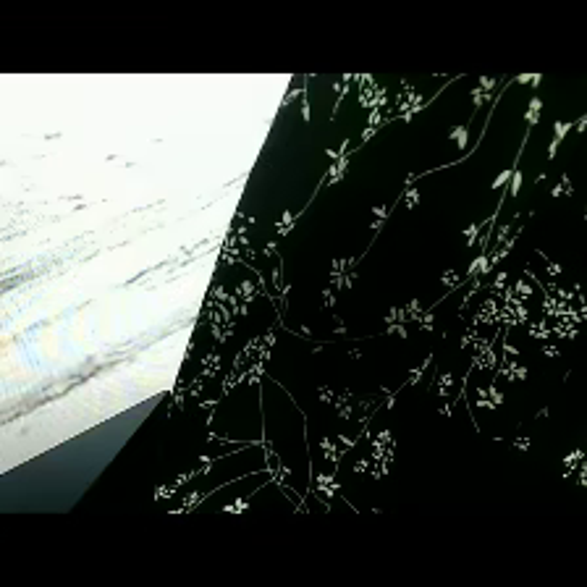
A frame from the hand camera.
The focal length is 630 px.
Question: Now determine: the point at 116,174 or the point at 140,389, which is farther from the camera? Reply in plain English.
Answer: The point at 140,389 is farther.

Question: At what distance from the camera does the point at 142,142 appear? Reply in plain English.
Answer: About 16 centimeters.

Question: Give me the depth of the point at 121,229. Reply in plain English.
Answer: Approximately 17 centimeters.

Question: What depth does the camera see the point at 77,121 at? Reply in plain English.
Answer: It's roughly 16 centimeters from the lens.

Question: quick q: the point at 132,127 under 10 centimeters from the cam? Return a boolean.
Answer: false

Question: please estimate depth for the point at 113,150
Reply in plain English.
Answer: About 16 centimeters from the camera.

